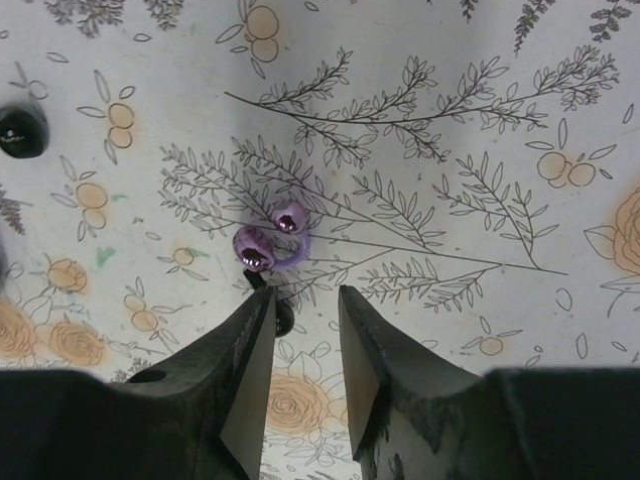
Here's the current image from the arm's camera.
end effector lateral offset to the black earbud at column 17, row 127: left by 10.2 cm
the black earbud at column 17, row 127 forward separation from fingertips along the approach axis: 4.8 cm
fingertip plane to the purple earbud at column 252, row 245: 2.3 cm
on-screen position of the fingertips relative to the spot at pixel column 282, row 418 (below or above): above
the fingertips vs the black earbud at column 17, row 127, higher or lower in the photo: lower
